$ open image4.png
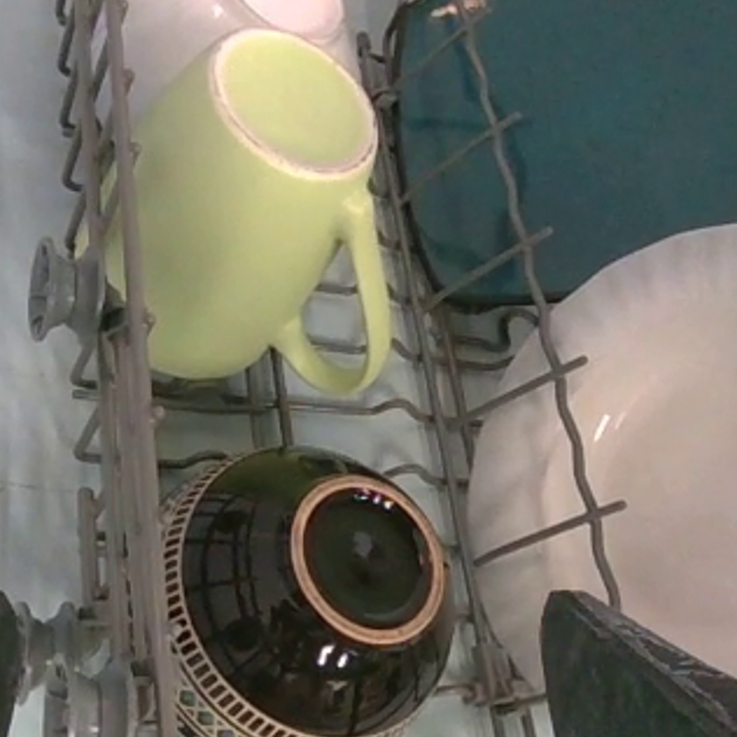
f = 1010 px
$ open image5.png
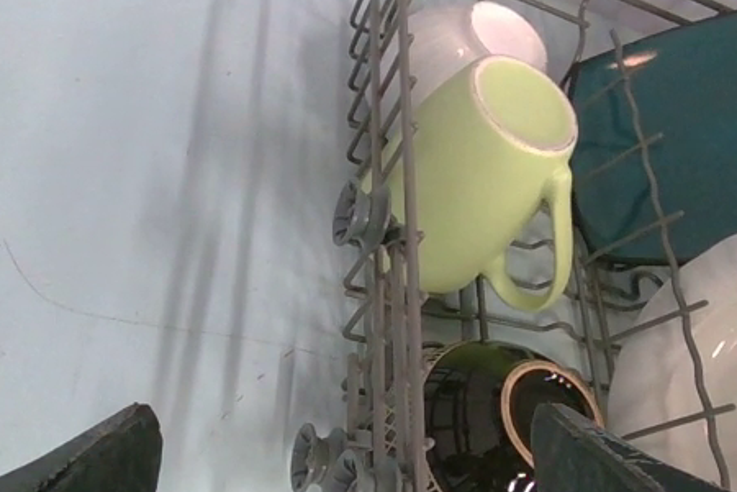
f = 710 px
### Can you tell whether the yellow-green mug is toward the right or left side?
Right.

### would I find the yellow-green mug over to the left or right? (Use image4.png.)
Left.

